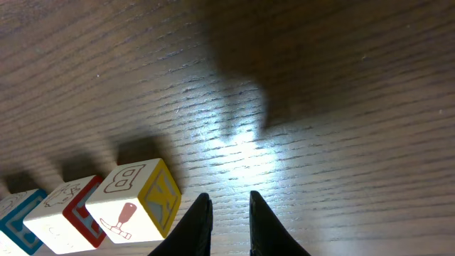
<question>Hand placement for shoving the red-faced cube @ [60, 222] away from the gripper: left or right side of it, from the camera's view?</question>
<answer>Right.</answer>
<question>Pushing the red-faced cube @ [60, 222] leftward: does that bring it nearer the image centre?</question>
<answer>No.</answer>
